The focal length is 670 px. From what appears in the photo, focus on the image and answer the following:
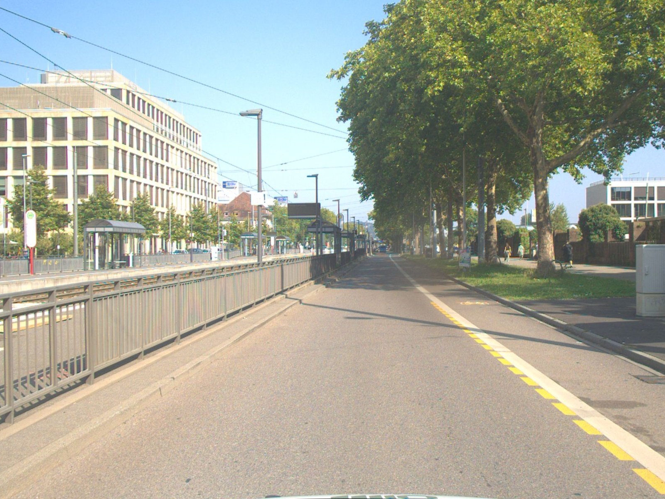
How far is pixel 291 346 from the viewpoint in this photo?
35.8 feet

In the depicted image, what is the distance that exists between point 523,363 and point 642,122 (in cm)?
2377

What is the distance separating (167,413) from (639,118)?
26982 mm

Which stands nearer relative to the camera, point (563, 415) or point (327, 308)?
point (563, 415)

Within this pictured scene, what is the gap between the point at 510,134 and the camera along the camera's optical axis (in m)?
34.3

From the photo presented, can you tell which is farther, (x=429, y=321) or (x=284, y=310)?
(x=284, y=310)

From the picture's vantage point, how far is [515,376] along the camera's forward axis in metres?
8.45

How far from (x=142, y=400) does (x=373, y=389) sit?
2528mm

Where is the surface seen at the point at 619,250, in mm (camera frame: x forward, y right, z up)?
(42744, 18444, -45)

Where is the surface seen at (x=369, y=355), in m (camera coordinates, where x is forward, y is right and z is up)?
(10.10, 0.56, -1.52)

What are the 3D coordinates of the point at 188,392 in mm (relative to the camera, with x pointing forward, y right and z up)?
(7216, -1543, -1452)

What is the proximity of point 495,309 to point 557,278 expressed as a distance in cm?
1009

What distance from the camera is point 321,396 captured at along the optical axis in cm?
722

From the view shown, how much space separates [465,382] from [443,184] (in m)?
52.5

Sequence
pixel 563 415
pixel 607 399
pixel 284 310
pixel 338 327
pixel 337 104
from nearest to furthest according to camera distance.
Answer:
pixel 563 415
pixel 607 399
pixel 338 327
pixel 284 310
pixel 337 104

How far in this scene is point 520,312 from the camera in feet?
57.2

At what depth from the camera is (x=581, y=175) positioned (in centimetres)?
4123

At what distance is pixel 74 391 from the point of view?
6.44 meters

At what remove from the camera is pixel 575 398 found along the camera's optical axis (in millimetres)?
7324

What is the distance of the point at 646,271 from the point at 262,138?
9.46 m

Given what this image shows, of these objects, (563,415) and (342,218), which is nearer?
(563,415)

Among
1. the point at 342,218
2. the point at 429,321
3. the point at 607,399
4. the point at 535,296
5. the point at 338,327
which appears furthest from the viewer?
the point at 342,218

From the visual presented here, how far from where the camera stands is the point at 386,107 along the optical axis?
78.1 feet
